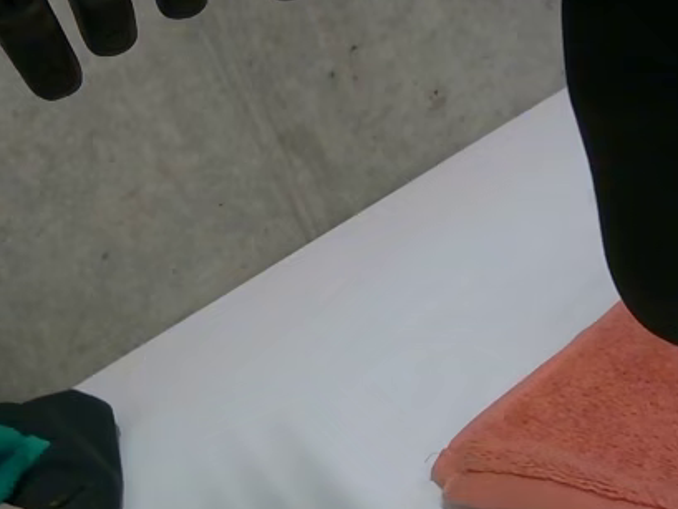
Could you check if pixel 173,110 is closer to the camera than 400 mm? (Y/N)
N
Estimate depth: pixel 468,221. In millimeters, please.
586 mm
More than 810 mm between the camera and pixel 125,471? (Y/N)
N
